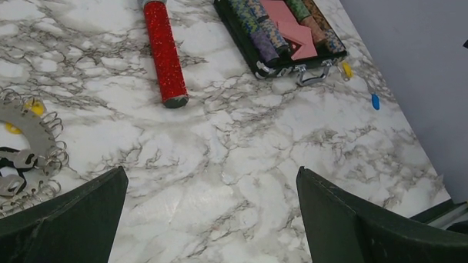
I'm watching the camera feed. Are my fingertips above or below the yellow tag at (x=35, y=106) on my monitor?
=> The fingertips appear below the yellow tag at (x=35, y=106) in the photo.
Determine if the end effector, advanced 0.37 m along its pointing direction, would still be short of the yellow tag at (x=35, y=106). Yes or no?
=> no
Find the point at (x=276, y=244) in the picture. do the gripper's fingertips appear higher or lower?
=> In the picture, the gripper's fingertips appear higher than the point at (x=276, y=244).
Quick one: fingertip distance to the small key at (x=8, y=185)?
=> Around 11.4 in to the small key at (x=8, y=185).
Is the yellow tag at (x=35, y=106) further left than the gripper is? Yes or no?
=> yes
